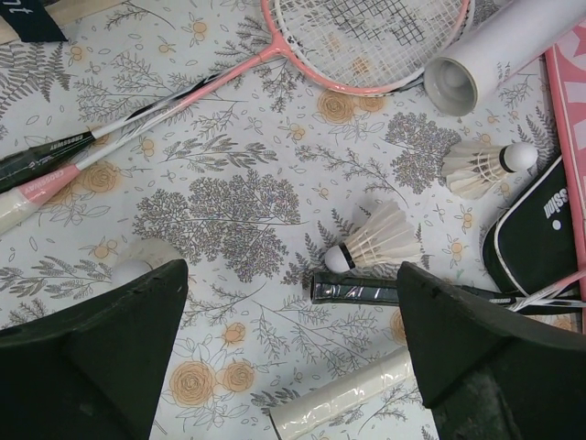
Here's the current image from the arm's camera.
> Discarding the one that sits higher in the picture, which of the white handle at (339, 403) or the black racket handle at (366, 290) is kept?
the white handle
> From the camera's view, to sweep the black racket handle at (366, 290) away from the gripper, do you sweep to the left?
no
